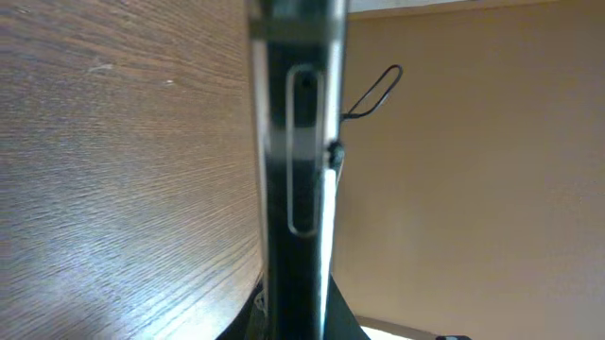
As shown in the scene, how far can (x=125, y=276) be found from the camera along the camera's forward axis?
17.5cm

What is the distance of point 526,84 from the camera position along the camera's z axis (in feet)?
2.21

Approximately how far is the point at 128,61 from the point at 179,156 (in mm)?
68

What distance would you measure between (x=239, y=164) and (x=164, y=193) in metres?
0.10

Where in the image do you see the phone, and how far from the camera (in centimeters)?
[295,170], 5.7 centimeters

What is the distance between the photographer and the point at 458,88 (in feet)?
2.32

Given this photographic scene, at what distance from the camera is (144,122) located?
0.604 ft

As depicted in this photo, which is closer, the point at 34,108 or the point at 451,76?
the point at 34,108

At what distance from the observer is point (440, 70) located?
2.338 feet

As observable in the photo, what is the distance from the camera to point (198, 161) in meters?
0.23

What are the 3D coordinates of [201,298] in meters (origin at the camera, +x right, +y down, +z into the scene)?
(-0.082, 0.104, 0.248)

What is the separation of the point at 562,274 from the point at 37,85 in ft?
3.05

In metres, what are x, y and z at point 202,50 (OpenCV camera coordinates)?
(-0.078, -0.093, 0.236)

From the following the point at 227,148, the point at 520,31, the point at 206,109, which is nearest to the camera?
the point at 206,109

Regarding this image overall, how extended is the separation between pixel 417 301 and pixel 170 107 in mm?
767

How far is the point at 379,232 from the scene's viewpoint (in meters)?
0.77

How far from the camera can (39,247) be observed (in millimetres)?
133

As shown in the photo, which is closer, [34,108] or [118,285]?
[34,108]
